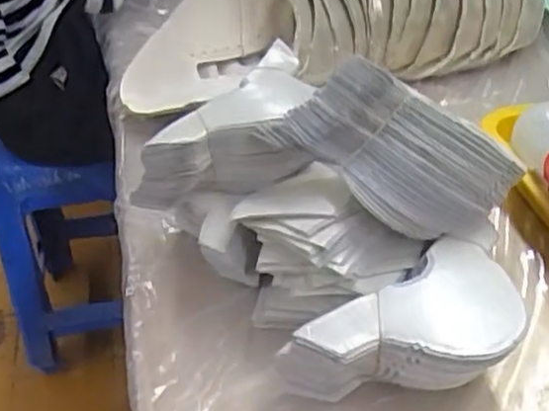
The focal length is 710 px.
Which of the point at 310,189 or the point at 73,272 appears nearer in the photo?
the point at 310,189

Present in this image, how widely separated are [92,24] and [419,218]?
0.73 m

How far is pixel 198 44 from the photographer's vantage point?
0.81 meters

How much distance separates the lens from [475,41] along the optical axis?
80.2 centimetres

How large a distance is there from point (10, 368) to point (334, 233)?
122.7 centimetres

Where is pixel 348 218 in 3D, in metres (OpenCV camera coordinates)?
(0.052, 0.010, 0.491)

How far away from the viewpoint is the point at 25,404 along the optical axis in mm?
1473

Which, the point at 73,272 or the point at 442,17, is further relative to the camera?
the point at 73,272

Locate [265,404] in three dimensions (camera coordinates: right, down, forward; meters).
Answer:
(-0.006, 0.139, 0.488)

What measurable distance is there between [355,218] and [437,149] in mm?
75

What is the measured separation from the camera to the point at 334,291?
49.4cm

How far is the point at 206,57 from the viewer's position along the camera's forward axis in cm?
81.7

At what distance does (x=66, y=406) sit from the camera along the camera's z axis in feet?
4.79

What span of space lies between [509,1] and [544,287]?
16.00 inches

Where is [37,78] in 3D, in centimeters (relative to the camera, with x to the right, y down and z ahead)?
(-35.8, -19.0, 112.6)

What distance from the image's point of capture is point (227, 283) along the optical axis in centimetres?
58.1

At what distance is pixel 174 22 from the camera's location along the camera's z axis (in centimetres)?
83.4

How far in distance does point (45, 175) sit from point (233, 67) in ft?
1.84

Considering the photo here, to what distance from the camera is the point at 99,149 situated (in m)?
1.17

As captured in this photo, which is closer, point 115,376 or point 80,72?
point 80,72

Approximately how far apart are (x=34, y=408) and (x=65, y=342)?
0.475ft

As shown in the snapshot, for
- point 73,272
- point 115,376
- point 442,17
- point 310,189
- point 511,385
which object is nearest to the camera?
point 511,385

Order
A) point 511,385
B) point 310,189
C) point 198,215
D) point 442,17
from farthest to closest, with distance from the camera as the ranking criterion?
1. point 442,17
2. point 198,215
3. point 310,189
4. point 511,385
